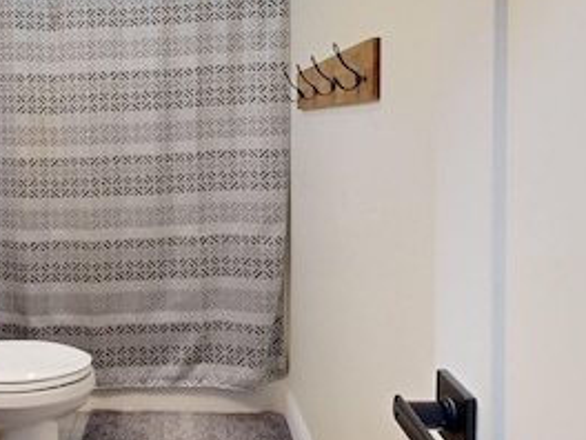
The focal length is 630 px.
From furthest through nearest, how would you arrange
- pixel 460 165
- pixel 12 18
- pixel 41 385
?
pixel 12 18, pixel 41 385, pixel 460 165

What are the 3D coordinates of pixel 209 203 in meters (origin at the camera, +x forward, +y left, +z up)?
(2.66, 0.36, 0.07)

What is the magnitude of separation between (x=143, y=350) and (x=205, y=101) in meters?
1.09

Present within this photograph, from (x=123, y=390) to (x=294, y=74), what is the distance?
4.98ft

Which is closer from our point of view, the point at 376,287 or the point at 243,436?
the point at 376,287

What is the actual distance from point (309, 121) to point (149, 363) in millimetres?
1269

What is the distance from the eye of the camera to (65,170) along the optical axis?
8.28 feet

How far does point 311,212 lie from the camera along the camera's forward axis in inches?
90.0

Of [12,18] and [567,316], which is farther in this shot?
[12,18]

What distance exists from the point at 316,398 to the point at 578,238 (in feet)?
6.11

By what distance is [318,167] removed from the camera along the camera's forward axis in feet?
7.07

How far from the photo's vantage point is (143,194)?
103 inches

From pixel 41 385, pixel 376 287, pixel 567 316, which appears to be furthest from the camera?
pixel 41 385

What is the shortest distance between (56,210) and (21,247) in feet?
0.71

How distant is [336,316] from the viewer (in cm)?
196

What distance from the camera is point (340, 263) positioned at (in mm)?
1892

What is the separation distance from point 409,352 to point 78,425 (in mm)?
1760

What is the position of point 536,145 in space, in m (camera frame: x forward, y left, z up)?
(0.57, -0.19, 0.06)

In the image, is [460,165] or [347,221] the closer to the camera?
[460,165]

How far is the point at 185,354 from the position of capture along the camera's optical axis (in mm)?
2759

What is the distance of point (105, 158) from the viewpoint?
2550mm

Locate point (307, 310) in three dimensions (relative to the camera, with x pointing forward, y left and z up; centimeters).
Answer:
(241, -3, -31)

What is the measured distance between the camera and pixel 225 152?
2.64 meters
